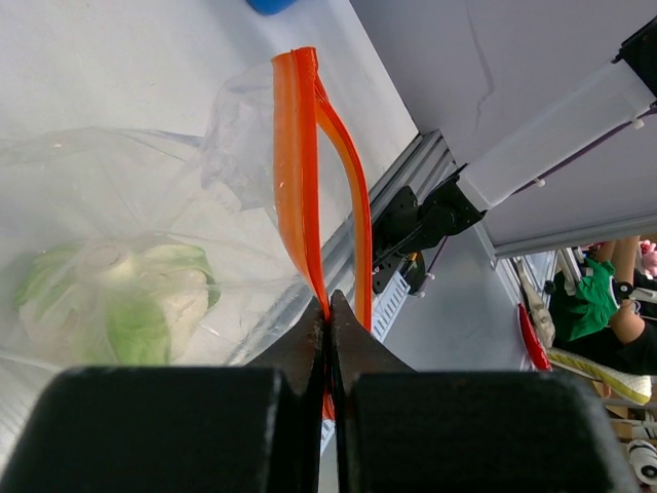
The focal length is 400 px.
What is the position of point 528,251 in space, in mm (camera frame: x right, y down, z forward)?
(407, 3, 828)

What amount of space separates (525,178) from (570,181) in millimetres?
375

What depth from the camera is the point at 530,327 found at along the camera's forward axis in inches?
34.92

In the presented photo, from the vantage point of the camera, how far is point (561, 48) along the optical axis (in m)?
0.615

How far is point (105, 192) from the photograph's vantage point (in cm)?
32.4

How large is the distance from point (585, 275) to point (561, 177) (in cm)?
76.0

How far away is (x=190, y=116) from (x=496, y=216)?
65.3 centimetres

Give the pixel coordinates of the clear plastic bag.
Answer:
(144, 175)

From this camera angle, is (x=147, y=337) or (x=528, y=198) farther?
(x=528, y=198)

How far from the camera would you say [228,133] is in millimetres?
418

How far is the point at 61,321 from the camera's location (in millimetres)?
264

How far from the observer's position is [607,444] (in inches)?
1.22

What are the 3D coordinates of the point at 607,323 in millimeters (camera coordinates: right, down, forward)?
(901, 240, 1300)

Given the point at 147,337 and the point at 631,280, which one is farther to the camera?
the point at 631,280

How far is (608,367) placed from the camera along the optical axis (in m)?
1.525

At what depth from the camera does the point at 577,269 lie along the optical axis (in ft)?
4.218

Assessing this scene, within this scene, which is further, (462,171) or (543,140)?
(462,171)

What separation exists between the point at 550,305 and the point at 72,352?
1.449 metres
